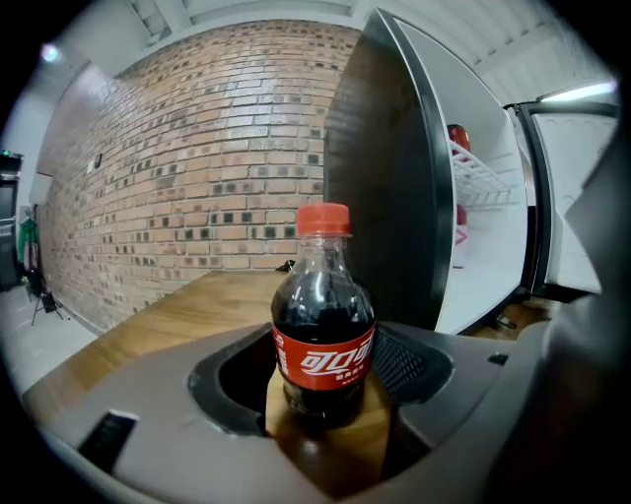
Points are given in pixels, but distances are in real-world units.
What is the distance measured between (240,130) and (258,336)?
74.2 cm

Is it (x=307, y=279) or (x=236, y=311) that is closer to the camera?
(x=307, y=279)

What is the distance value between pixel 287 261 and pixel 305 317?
461mm

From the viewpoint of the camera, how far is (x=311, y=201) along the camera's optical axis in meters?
0.573

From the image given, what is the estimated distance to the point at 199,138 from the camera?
0.454 metres

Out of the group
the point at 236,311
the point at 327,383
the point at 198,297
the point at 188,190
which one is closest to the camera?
the point at 327,383

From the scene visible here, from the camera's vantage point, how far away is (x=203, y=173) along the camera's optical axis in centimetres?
48.7

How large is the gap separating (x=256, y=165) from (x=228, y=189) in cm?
14.7

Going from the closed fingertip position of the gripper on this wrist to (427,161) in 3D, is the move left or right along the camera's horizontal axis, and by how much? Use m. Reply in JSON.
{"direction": "right", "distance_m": 0.069}

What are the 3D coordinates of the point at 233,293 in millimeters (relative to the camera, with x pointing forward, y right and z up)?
(309, -194, -101)

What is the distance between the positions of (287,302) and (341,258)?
4.4 cm

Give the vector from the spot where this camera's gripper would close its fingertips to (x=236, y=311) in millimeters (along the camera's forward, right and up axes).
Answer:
(129, -155, -58)

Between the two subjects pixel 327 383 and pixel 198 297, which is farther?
pixel 198 297

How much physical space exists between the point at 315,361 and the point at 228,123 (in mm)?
820

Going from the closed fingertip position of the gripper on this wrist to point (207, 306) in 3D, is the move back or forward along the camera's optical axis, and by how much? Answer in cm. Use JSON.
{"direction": "forward", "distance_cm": 13.2}

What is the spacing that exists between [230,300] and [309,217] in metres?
0.283

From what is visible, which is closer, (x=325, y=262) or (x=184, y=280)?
(x=325, y=262)

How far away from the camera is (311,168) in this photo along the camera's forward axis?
55.4 centimetres

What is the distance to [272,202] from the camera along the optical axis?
550 mm

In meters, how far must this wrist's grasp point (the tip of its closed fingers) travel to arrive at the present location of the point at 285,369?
0.049

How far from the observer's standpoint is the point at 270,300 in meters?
0.290

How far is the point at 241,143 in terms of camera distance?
492 mm

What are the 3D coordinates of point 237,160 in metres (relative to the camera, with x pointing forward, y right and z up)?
(0.502, -0.322, 0.360)

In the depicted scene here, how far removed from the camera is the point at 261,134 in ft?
1.639

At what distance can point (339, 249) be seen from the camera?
3.76 inches

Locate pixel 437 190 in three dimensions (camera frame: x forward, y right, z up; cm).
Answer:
(8.1, 8.1, 4.1)

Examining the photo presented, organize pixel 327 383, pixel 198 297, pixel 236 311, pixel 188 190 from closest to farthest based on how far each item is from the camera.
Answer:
pixel 327 383
pixel 236 311
pixel 198 297
pixel 188 190
